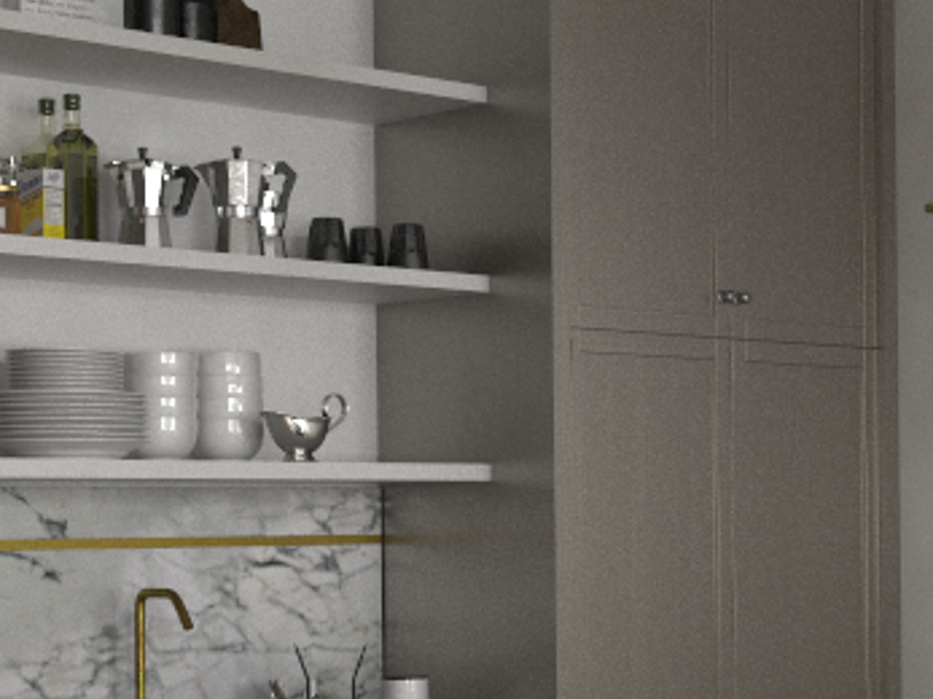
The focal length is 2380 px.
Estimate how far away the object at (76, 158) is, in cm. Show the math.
Edges: (73, 93), (79, 239)
Actual span ≈ 25.9 cm
Span in the image = √((79 - 73)² + (239 - 93)²) = 146 px
Distance = focal length × actual span / span in the image = 2380 × 25.9 / 146 = 422.2 cm
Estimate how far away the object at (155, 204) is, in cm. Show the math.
Edges: (145, 149), (145, 247)
Actual span ≈ 17.3 cm
Span in the image = 247 - 149 = 98 px
Distance = focal length × actual span / span in the image = 2380 × 17.3 / 98 = 420.1 cm
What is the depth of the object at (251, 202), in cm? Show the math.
Edges: (241, 148), (241, 251)
Actual span ≈ 19.1 cm
Span in the image = 251 - 148 = 103 px
Distance = focal length × actual span / span in the image = 2380 × 19.1 / 103 = 441.3 cm
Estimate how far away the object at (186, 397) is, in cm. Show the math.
Edges: (127, 380), (260, 380)
Actual span ≈ 25.0 cm
Span in the image = 260 - 127 = 133 px
Distance = focal length × actual span / span in the image = 2380 × 25.0 / 133 = 447.4 cm
